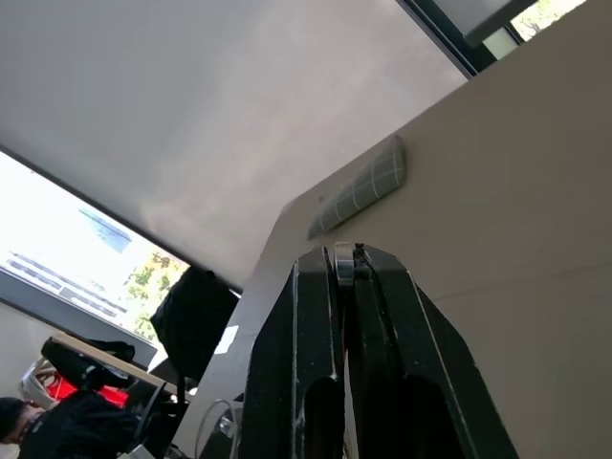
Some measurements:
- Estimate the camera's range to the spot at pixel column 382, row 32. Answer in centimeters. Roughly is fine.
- 79 centimetres
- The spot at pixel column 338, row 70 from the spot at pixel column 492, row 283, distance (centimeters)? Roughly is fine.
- 69 centimetres
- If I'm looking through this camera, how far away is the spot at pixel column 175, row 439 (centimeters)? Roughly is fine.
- 72 centimetres
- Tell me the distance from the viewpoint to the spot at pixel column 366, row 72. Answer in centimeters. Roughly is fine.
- 85 centimetres
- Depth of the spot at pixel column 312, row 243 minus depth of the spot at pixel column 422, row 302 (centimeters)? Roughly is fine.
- 65 centimetres
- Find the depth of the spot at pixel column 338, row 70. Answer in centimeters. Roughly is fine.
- 87 centimetres
